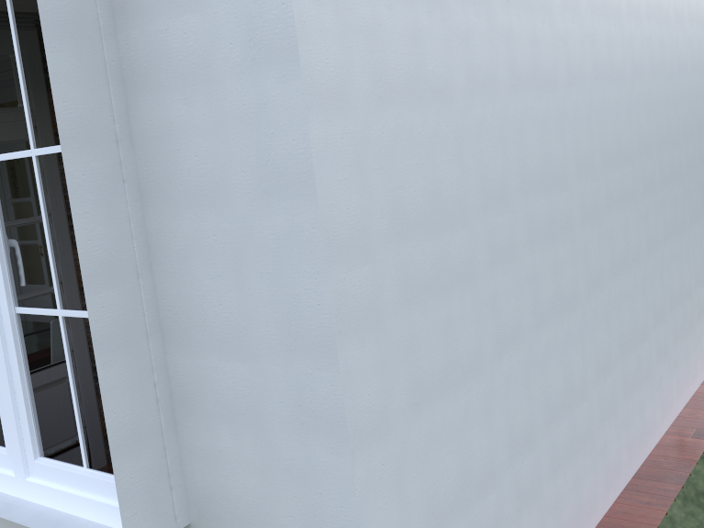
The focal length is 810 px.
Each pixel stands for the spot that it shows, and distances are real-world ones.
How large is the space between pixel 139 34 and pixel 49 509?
1724 mm

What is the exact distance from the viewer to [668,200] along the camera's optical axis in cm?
481

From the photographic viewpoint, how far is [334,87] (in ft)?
7.15

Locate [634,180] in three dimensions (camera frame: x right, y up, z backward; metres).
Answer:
(1.47, 0.44, -4.29)

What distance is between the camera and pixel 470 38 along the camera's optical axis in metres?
2.82

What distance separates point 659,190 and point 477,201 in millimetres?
2232

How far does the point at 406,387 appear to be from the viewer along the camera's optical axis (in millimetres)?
2468

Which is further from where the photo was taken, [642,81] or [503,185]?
[642,81]

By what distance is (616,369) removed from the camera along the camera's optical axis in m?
4.01

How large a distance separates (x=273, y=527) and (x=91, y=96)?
1.40 meters

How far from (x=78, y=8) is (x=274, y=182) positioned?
807mm

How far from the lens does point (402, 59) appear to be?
2460mm

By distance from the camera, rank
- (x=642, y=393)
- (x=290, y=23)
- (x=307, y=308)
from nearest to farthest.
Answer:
(x=290, y=23) → (x=307, y=308) → (x=642, y=393)

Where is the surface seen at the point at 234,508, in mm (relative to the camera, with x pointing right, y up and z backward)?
(-367, -759, -2562)

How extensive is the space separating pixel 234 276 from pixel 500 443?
1235 millimetres

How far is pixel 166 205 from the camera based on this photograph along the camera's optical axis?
2.46m

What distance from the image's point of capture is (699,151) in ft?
17.8

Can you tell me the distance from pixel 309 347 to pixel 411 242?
0.49 meters

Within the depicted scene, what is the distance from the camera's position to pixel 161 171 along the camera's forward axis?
2.45 m

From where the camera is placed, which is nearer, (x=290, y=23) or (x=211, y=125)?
(x=290, y=23)

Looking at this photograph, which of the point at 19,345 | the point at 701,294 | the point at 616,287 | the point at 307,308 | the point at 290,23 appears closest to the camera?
the point at 290,23

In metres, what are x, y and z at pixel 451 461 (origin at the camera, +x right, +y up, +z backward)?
(0.32, -0.64, -2.69)

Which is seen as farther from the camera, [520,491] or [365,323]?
[520,491]
